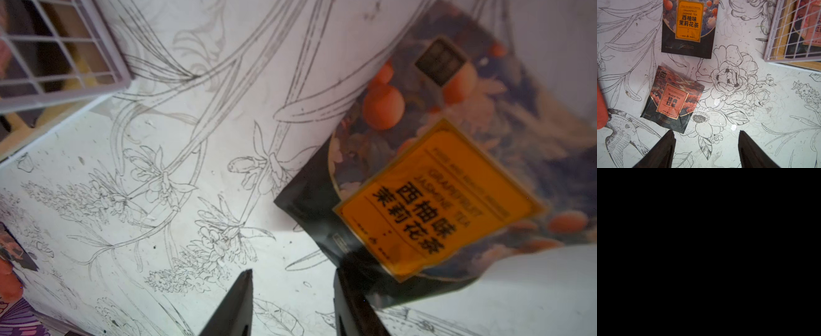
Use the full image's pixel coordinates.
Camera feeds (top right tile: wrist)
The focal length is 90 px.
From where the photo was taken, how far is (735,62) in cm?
15.5

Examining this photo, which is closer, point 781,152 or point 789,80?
point 789,80

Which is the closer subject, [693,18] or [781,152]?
[693,18]

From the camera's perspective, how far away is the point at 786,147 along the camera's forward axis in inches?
7.66

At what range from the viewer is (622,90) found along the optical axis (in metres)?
0.15

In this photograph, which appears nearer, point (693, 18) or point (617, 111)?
point (693, 18)

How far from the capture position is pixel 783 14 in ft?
0.44

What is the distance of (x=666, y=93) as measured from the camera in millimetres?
149

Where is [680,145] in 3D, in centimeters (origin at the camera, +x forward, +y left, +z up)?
(17.5, 5.2, -10.6)

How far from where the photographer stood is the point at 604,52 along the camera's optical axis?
0.14m

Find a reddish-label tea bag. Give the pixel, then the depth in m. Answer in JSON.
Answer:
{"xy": [673, 98], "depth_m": 0.151}

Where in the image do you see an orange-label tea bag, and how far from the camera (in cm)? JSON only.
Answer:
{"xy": [688, 27], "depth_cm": 13.6}

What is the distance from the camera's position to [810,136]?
0.19m

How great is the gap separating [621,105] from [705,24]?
0.18m

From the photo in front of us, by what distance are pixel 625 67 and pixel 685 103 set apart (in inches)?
4.21

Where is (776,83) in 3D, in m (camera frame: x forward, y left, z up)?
(0.168, -0.118, 0.001)

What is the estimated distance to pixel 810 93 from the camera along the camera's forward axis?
6.95 inches

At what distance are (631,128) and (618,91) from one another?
2.45 inches

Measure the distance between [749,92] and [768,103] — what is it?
0.04m
